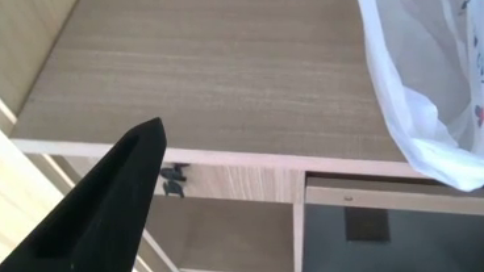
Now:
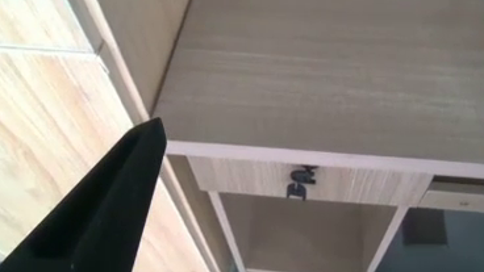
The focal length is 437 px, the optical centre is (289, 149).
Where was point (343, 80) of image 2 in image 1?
[213, 78]
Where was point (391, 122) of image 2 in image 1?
[252, 118]
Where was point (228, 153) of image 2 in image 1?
[90, 151]
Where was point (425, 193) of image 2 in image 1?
[306, 189]
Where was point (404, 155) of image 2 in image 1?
[259, 150]
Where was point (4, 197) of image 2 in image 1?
out of view
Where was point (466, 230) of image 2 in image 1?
[408, 227]
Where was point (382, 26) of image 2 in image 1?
[262, 24]
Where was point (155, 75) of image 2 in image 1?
[24, 76]
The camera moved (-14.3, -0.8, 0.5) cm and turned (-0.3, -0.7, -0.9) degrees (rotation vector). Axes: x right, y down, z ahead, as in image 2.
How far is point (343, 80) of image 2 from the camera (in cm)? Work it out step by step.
Match in image 1: (213, 78)
Lens distortion: small
Without the rotation = (213, 78) rotated by (0.3, 0.7, 0.9) degrees = (220, 75)
Shift in x = 220 − 343 = -123 px
Pixels from centre = 220 − 289 = -69 px
Depth = (focal length × move right − pixels from centre × move ahead) ÷ shift = (437 × (-14.3) − (-69) × 0.5) ÷ (-123) = (-6249.1 − (-34.5)) ÷ (-123) = -6214.6 ÷ (-123) = 50.5 cm
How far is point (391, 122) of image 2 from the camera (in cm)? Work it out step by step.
Match in image 1: (252, 118)
Lens distortion: small
Without the rotation = (252, 118) rotated by (0.3, 0.7, 0.9) degrees = (258, 115)
Shift in x = 258 − 391 = -133 px
Pixels from centre = 258 − 289 = -31 px
Depth = (focal length × move right − pixels from centre × move ahead) ÷ shift = (437 × (-14.3) − (-31) × 0.5) ÷ (-133) = (-6249.1 − (-15.5)) ÷ (-133) = -6233.6 ÷ (-133) = 46.9 cm
